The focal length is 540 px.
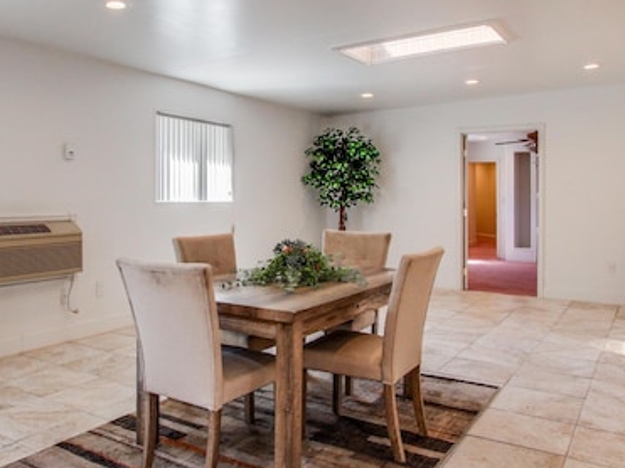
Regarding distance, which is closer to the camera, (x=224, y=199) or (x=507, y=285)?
(x=224, y=199)

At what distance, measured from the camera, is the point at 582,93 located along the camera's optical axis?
581 centimetres

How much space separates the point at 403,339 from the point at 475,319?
9.73ft

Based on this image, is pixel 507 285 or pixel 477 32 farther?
pixel 507 285

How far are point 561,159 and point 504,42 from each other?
2.49 m

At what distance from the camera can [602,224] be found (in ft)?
19.2

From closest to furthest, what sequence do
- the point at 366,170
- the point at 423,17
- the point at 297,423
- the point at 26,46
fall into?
the point at 297,423, the point at 423,17, the point at 26,46, the point at 366,170

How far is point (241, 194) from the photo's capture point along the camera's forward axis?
6.30 metres

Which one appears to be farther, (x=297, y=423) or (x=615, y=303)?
(x=615, y=303)

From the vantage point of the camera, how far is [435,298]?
245 inches

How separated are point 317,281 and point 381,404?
0.94 metres

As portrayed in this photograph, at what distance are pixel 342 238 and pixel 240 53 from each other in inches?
69.5

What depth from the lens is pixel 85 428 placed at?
2874 mm

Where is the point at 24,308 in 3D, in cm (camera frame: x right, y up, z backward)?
(-221, -56, -424)

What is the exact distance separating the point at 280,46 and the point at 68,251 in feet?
7.56

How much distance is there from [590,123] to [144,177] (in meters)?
4.74

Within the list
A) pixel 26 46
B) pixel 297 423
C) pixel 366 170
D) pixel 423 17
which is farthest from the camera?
pixel 366 170

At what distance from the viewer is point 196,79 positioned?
5.40 meters

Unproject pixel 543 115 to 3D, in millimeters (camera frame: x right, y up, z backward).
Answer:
(2640, 1366, -6059)

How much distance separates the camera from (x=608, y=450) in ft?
8.49

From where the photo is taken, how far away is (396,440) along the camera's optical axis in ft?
8.14

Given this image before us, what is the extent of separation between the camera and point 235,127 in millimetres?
6155

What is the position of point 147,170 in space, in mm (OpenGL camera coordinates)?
(-1566, 611, -5129)
